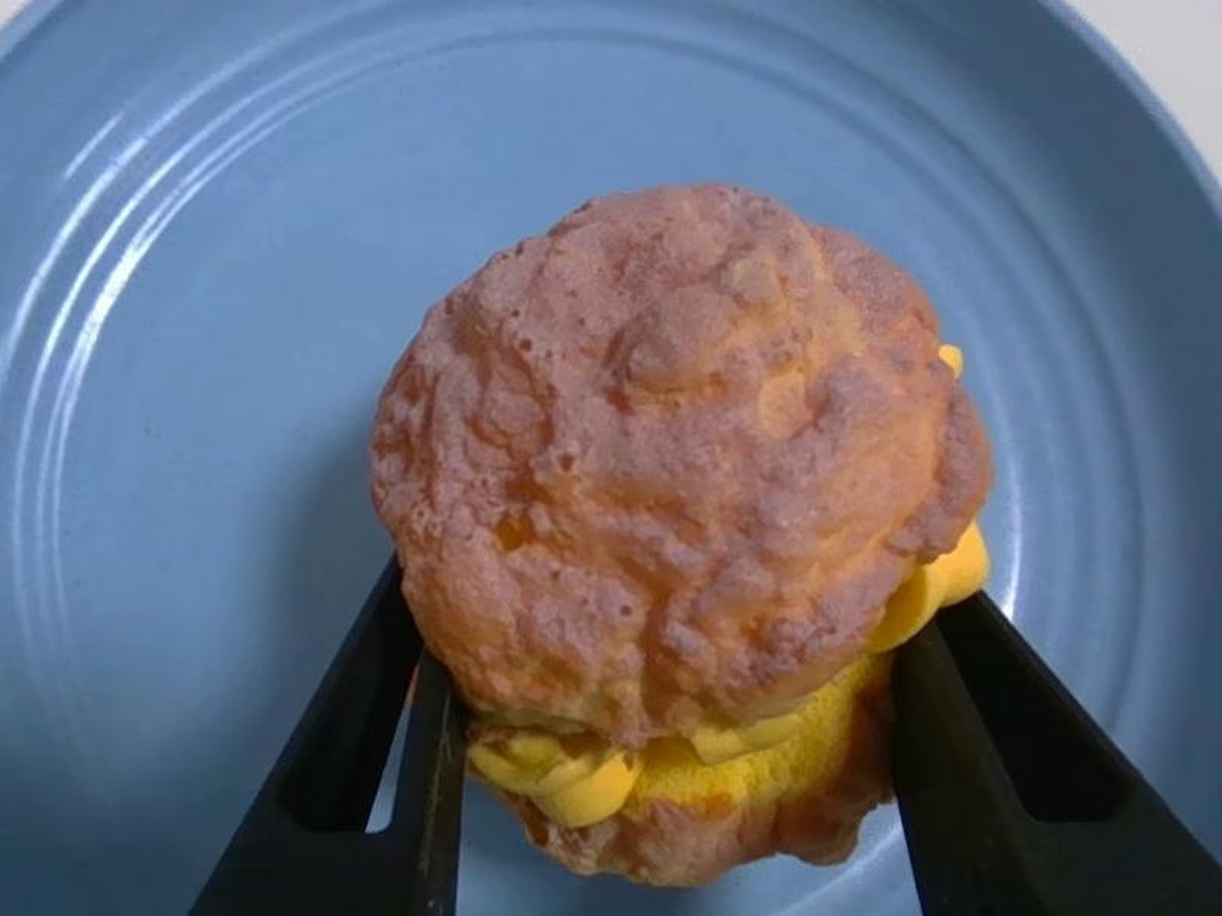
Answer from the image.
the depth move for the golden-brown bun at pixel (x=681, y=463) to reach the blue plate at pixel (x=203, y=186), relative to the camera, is farther
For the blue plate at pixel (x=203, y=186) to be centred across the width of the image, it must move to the right.
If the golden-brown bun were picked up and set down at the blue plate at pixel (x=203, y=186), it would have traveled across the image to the left.
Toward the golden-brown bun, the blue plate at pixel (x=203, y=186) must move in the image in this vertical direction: down.
